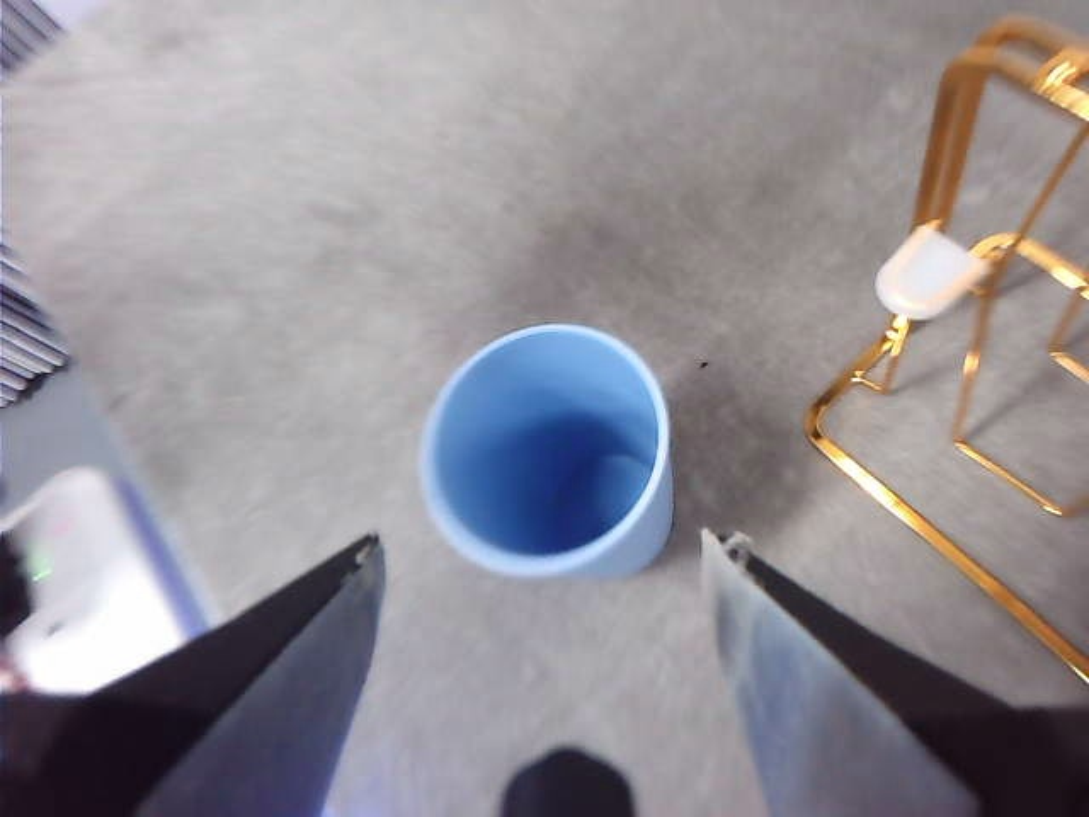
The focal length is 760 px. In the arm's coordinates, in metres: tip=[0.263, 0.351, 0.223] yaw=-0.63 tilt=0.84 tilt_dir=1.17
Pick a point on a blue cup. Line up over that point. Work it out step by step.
Blue cup: at (547, 472)
Spot straight below the gripper: (673, 676)
Error right in the image ≈ -0.047 m
Error up in the image ≈ 0.082 m
Image right, in the arm's axes = (cos(yaw), sin(yaw)) = (cos(-0.63), sin(-0.63)) = (0.808, -0.589)
Image up, in the arm's axes = (-sin(yaw), cos(yaw)) = (0.589, 0.808)
Move = error right × image right + error up × image up = -0.047 × (0.808, -0.589) + 0.082 × (0.589, 0.808) = (0.010, 0.094) m
Goal = tip + move = (0.263, 0.351) + (0.010, 0.094) = (0.273, 0.445) m
Length of the move = √(0.010² + 0.094²) = 0.095 m
Lined up already (within 0.02 m)? 0.095 ≥ 0.02, so no
